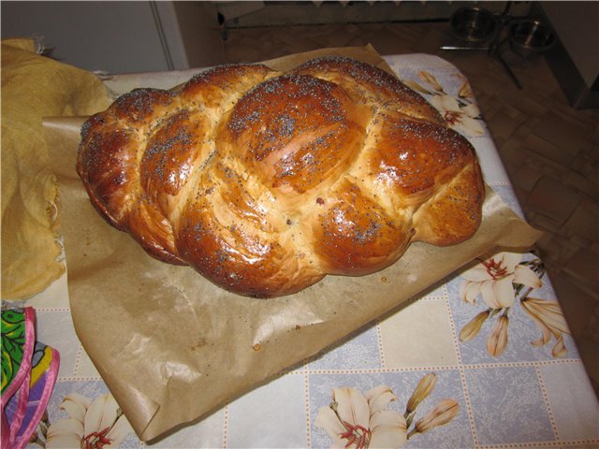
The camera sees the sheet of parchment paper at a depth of 51.7 centimeters.
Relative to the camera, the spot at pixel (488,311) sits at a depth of 56.1 centimeters.
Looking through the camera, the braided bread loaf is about 45.8 centimeters away.
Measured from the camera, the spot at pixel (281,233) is 47.9 centimeters away.
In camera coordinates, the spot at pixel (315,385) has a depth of 52.7 centimeters.
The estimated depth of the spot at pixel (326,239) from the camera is 47.7 centimeters.
